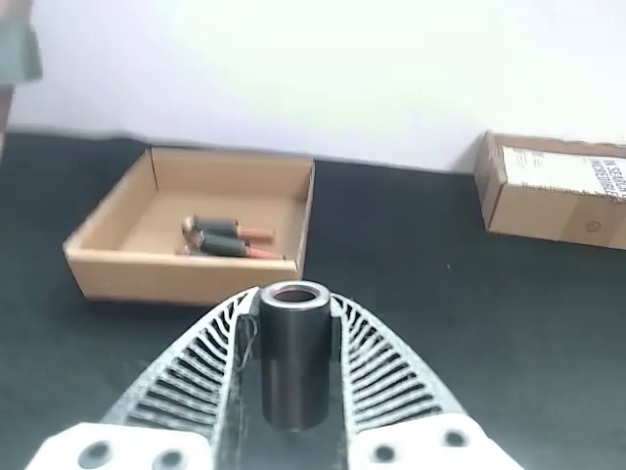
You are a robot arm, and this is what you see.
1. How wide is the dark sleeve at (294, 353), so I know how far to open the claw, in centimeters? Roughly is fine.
approx. 2 cm
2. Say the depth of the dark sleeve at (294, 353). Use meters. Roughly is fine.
approx. 0.12 m
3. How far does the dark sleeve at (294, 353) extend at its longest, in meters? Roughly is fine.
approx. 0.04 m
